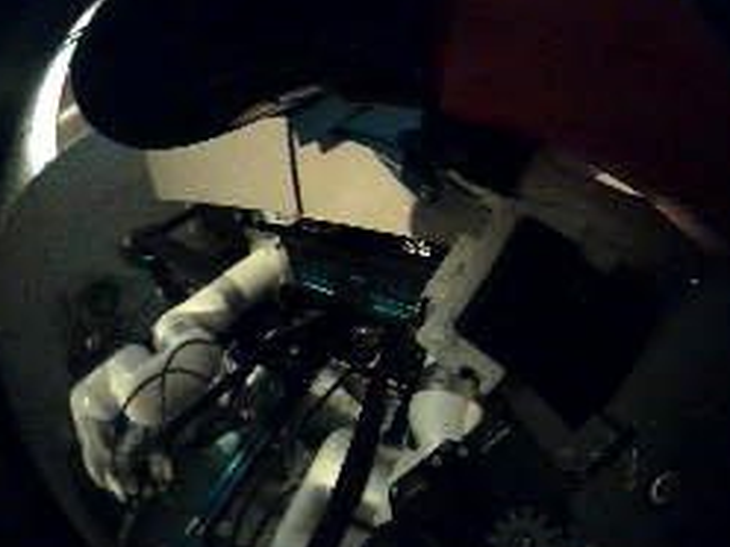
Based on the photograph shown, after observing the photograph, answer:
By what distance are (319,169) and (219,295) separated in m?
0.313

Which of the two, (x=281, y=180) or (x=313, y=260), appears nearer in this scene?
(x=281, y=180)

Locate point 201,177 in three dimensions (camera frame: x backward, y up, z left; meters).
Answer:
(-0.484, 0.246, 0.434)

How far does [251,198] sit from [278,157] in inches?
4.82

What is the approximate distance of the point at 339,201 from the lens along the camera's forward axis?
0.315 metres

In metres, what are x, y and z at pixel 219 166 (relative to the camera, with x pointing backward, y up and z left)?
(-0.422, 0.237, 0.332)

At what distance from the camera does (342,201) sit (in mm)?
312

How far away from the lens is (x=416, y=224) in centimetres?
27.5

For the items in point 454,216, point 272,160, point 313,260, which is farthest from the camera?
point 313,260

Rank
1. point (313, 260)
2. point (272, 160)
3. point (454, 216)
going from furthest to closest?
1. point (313, 260)
2. point (272, 160)
3. point (454, 216)

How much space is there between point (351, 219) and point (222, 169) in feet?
1.151

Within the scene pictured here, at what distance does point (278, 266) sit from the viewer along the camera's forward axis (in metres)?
0.510

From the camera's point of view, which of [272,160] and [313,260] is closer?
[272,160]

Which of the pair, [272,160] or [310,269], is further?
[310,269]

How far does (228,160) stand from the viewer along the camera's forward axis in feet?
1.304

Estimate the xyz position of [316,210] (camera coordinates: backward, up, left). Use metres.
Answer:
(-0.342, 0.099, 0.078)

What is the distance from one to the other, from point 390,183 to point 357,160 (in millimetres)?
54

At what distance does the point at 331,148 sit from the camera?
0.261m

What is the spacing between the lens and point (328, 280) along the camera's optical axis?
0.487m

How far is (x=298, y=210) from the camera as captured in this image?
35.5 centimetres

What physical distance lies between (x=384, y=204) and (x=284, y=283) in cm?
36.2

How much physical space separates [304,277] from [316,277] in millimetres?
39

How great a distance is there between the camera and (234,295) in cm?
42.8
